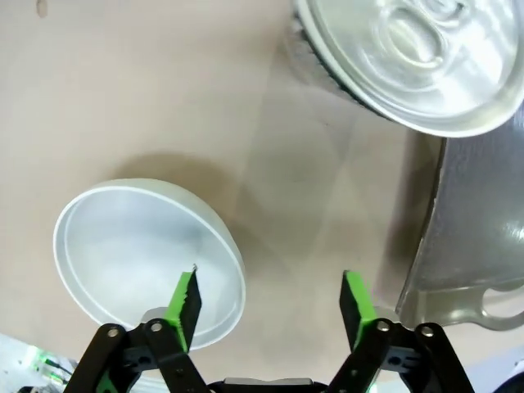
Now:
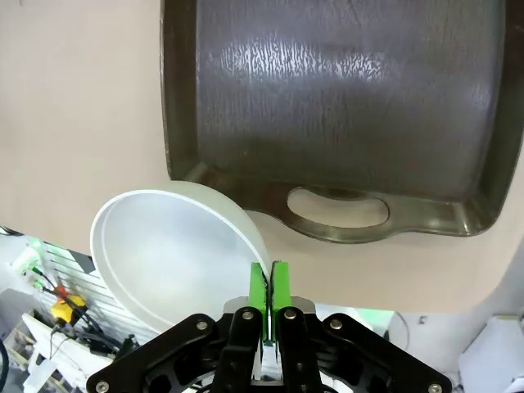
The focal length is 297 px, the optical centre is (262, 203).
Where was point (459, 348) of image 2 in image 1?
hidden
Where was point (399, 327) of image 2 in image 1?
hidden
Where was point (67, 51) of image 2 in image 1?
[182, 116]
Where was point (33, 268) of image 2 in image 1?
[47, 360]
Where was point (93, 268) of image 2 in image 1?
hidden
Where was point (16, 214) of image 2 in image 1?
[47, 336]
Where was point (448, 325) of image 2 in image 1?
hidden
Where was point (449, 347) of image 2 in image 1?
hidden
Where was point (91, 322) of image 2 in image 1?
out of view
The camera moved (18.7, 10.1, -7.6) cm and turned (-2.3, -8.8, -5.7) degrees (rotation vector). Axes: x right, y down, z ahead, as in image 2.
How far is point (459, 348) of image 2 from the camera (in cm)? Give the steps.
In image 1: hidden, so can't triangulate
Depth by eye ≈ 151.2 cm
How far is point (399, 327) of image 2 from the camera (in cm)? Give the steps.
In image 1: hidden, so can't triangulate
Depth by eye ≈ 150.0 cm
